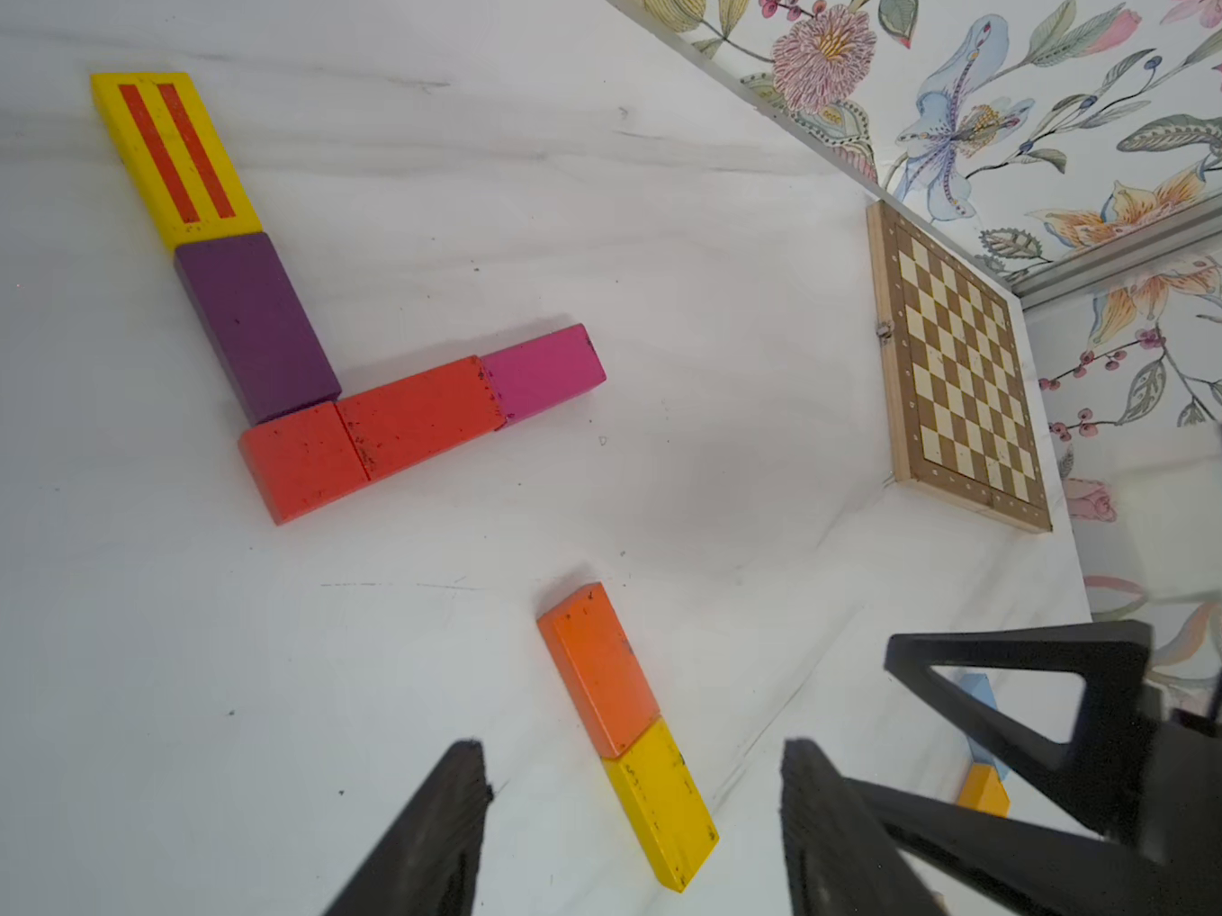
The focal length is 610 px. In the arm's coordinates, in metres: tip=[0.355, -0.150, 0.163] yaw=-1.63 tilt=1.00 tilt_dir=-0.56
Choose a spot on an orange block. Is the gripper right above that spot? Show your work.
Orange block: at (580, 626)
Going straight down, the gripper lands at: (372, 726)
Gap right in the image ≈ 0.072 m
Gap up in the image ≈ 0.033 m
Image right, in the arm's axes = (cos(yaw), sin(yaw)) = (cos(-1.63), sin(-1.63)) = (-0.059, -0.998)
Image up, in the arm's axes = (-sin(yaw), cos(yaw)) = (0.998, -0.059)
Move = gap right · image right + gap up · image up = 0.072 · (-0.059, -0.998) + 0.033 · (0.998, -0.059) = (0.029, -0.074) m
Goal = tip + move = (0.355, -0.150) + (0.029, -0.074) = (0.384, -0.224) m
Distance to move = √(0.029² + (-0.074)²) = 0.079 m
Lined up (within 0.02 m)? 0.079 ≥ 0.02, so no
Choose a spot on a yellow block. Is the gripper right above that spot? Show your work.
Yellow block: at (154, 113)
Going straight down, the gripper lands at: (372, 726)
Gap right in the image ≈ -0.101 m
Gap up in the image ≈ 0.180 m
Image right, in the arm's axes = (cos(yaw), sin(yaw)) = (cos(-1.63), sin(-1.63)) = (-0.059, -0.998)
Image up, in the arm's axes = (-sin(yaw), cos(yaw)) = (0.998, -0.059)
Move = gap right · image right + gap up · image up = -0.101 · (-0.059, -0.998) + 0.180 · (0.998, -0.059) = (0.186, 0.090) m
Goal = tip + move = (0.355, -0.150) + (0.186, 0.090) = (0.541, -0.060) m
Distance to move = √(0.186² + 0.090²) = 0.207 m
Lined up (within 0.02 m)? 0.207 ≥ 0.02, so no
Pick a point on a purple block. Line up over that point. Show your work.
Purple block: at (256, 323)
Going straight down, the gripper lands at: (372, 726)
Gap right in the image ≈ -0.059 m
Gap up in the image ≈ 0.120 m
Image right, in the arm's axes = (cos(yaw), sin(yaw)) = (cos(-1.63), sin(-1.63)) = (-0.059, -0.998)
Image up, in the arm's axes = (-sin(yaw), cos(yaw)) = (0.998, -0.059)
Move = gap right · image right + gap up · image up = -0.059 · (-0.059, -0.998) + 0.120 · (0.998, -0.059) = (0.123, 0.052) m
Goal = tip + move = (0.355, -0.150) + (0.123, 0.052) = (0.478, -0.098) m
Distance to move = √(0.123² + 0.052²) = 0.134 m
Lined up before the move (within 0.02 m)? 0.134 ≥ 0.02, so no
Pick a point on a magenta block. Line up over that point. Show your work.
Magenta block: at (550, 368)
Going straight down, the gripper lands at: (372, 726)
Gap right in the image ≈ 0.052 m
Gap up in the image ≈ 0.136 m
Image right, in the arm's axes = (cos(yaw), sin(yaw)) = (cos(-1.63), sin(-1.63)) = (-0.059, -0.998)
Image up, in the arm's axes = (-sin(yaw), cos(yaw)) = (0.998, -0.059)
Move = gap right · image right + gap up · image up = 0.052 · (-0.059, -0.998) + 0.136 · (0.998, -0.059) = (0.133, -0.060) m
Goal = tip + move = (0.355, -0.150) + (0.133, -0.060) = (0.488, -0.210) m
Distance to move = √(0.133² + (-0.060)²) = 0.146 m
Lined up before the move (within 0.02 m)? 0.146 ≥ 0.02, so no
